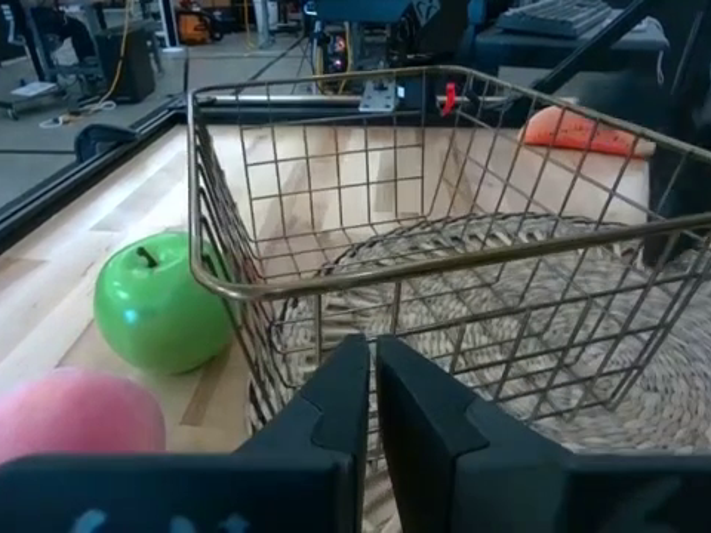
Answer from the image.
Input: What distance separates the surface at (178, 271) from the camera? Tell me briefly.
Output: 234 millimetres or so.
Input: What distance separates the surface at (341, 231) from the camera? Tell me briefly.
Output: 398 millimetres or so.
Input: What distance separates the surface at (36, 339) from the camera? Tell me briefly.
Output: 282 millimetres or so.
Input: What distance separates the surface at (40, 305) from the camera? Tell me briefly.
Output: 310 millimetres or so.
Input: What distance separates the surface at (114, 424) from the camera? Tell me briefly.
Output: 176 millimetres or so.
Input: What distance separates the surface at (428, 31) from the camera? Tell me briefly.
Output: 653 millimetres or so.
Input: distance camera the surface at (107, 298)
Answer in a sentence.
Output: Its depth is about 228 millimetres.
